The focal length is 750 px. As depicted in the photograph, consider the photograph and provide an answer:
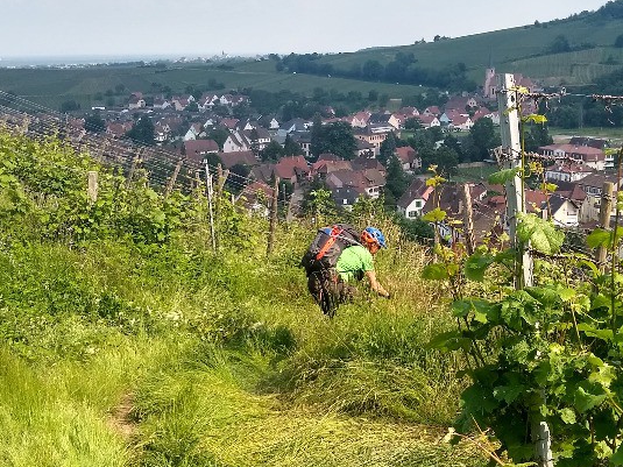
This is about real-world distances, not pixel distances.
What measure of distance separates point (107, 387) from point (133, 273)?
3.40 meters

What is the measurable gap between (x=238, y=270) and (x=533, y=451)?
6.80 m

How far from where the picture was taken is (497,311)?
273cm

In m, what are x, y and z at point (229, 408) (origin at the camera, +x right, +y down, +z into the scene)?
(-0.56, 1.23, 5.40)

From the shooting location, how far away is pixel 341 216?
1286cm

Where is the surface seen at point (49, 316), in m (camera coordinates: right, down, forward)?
(-2.37, 0.76, 7.14)

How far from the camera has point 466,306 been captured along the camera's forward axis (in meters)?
2.73

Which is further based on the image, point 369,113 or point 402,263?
point 369,113

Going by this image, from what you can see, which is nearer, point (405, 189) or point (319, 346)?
point (319, 346)

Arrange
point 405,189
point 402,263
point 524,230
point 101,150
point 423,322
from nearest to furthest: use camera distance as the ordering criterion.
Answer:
point 524,230 → point 423,322 → point 402,263 → point 101,150 → point 405,189

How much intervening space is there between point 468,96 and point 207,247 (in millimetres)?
52782

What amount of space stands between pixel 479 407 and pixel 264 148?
46.9 m

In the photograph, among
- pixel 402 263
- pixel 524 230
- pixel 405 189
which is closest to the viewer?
pixel 524 230

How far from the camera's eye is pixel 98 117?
203 feet

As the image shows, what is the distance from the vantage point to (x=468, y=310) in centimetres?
276

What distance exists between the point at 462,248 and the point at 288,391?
2608mm

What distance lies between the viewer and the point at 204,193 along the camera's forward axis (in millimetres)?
12093

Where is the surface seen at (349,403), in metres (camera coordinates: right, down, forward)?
(0.28, 1.22, 5.41)

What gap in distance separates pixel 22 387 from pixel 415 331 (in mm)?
2864

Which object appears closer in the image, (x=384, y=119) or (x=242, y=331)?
(x=242, y=331)

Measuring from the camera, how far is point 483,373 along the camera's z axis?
289cm

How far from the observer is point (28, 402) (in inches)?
199

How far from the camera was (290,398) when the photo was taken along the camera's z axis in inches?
229
